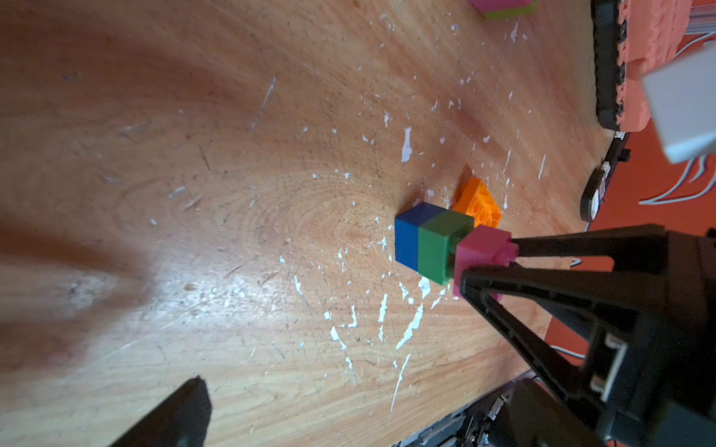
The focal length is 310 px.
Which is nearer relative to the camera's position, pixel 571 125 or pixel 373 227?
pixel 373 227

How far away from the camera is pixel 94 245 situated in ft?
0.32

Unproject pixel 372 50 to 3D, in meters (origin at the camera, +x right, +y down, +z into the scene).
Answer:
(0.007, -0.079, 0.150)

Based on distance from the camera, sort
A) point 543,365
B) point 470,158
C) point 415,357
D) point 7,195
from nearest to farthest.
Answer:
point 7,195 → point 543,365 → point 470,158 → point 415,357

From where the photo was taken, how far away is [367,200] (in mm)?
176

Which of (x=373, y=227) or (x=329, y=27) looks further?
(x=373, y=227)

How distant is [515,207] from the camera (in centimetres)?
33.5

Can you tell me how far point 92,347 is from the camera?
10.5 cm

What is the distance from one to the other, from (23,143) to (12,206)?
1.6 cm

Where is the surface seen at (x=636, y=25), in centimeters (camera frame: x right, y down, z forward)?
(29.2, -19.5, 31.9)

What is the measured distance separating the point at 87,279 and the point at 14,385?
3.4 cm

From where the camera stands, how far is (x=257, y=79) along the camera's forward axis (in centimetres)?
11.7

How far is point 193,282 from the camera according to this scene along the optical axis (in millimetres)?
122

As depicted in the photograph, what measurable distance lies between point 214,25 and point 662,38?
48.1 centimetres

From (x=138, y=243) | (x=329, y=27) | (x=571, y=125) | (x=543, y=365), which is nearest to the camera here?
(x=138, y=243)

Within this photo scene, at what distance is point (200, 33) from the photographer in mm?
101

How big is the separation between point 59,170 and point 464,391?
1.384 feet

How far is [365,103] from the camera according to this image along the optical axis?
0.512 feet

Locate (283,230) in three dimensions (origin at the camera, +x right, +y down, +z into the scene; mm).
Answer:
(-34, 3, 144)

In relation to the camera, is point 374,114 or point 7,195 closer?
point 7,195

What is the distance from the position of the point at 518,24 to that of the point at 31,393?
32.8cm

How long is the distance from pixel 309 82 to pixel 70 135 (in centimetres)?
8.3

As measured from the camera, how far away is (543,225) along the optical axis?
1.391 ft
